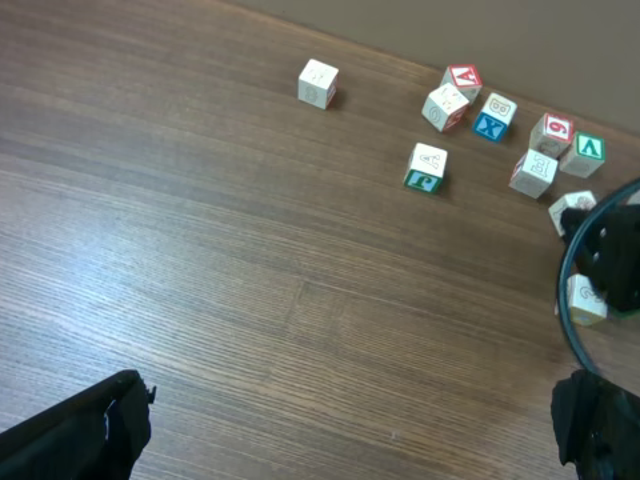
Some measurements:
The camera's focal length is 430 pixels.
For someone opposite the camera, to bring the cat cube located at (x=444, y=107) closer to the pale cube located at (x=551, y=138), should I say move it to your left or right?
Left.
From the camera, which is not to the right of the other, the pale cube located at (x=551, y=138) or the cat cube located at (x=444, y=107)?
The cat cube.
